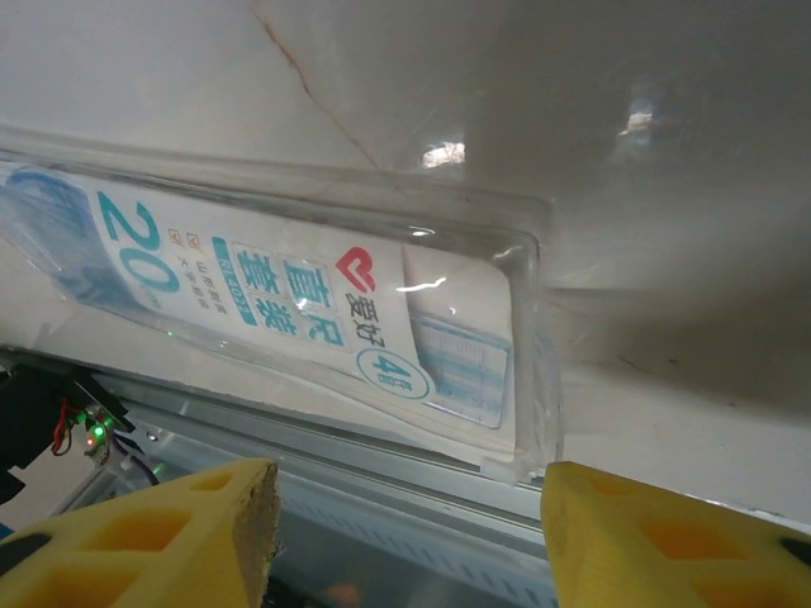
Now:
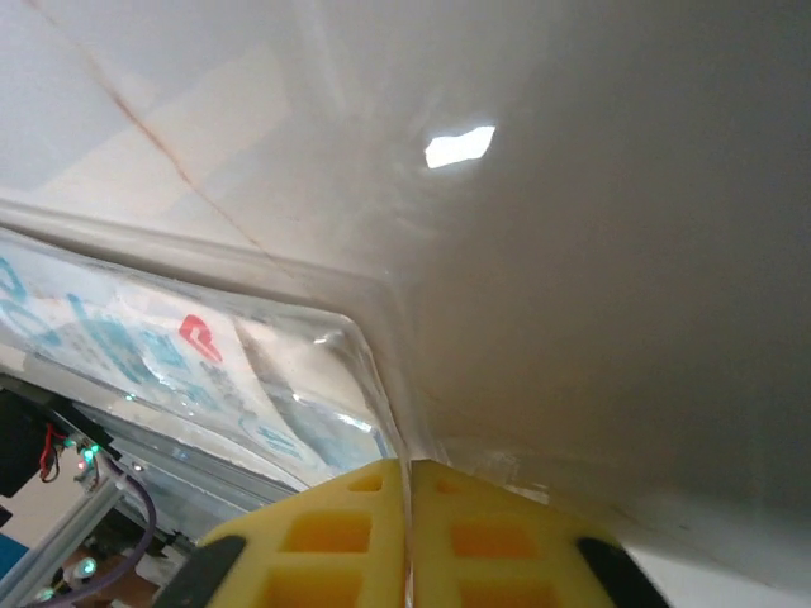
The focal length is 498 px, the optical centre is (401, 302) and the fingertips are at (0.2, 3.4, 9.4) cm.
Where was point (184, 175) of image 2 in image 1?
[307, 89]
